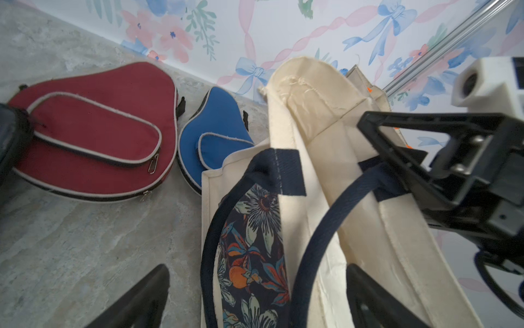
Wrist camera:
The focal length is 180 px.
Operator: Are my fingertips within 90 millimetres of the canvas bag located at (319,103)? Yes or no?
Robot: no
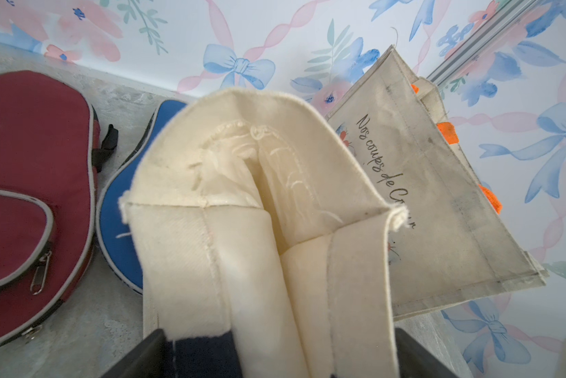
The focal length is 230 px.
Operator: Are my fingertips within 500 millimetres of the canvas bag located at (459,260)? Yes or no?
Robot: yes
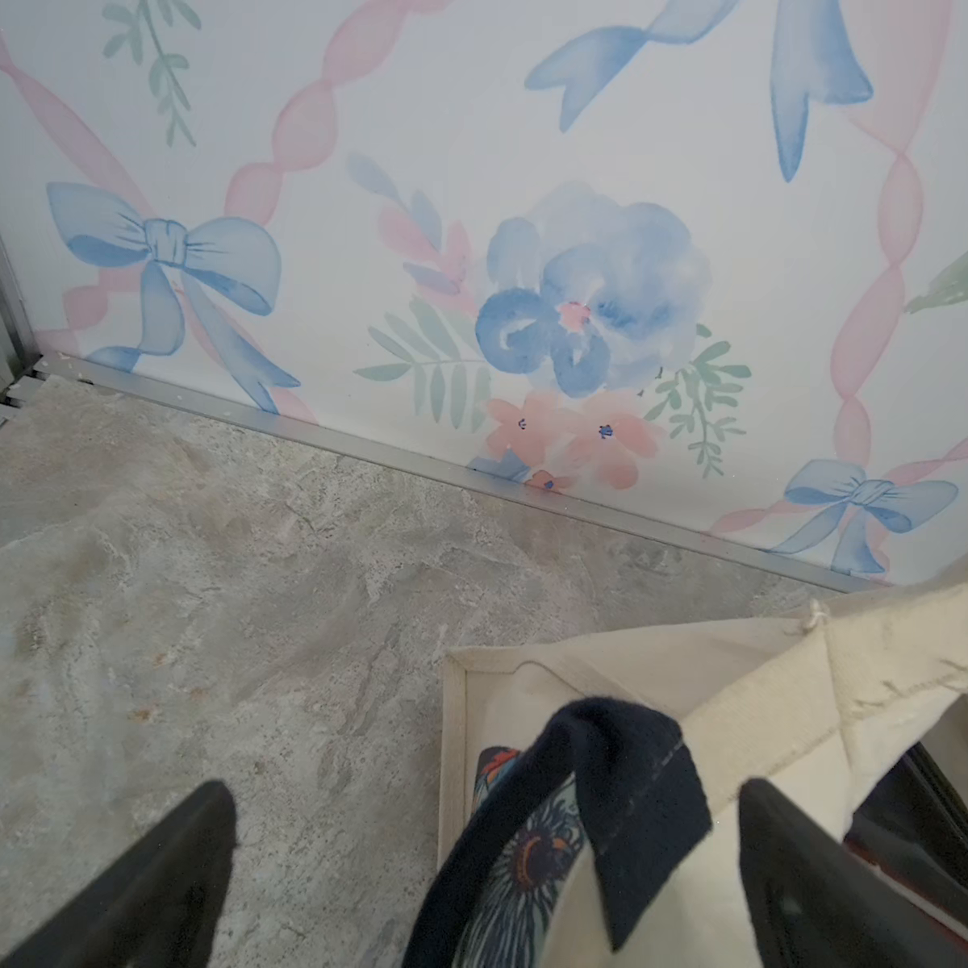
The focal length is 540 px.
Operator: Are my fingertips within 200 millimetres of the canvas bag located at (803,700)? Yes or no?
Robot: yes
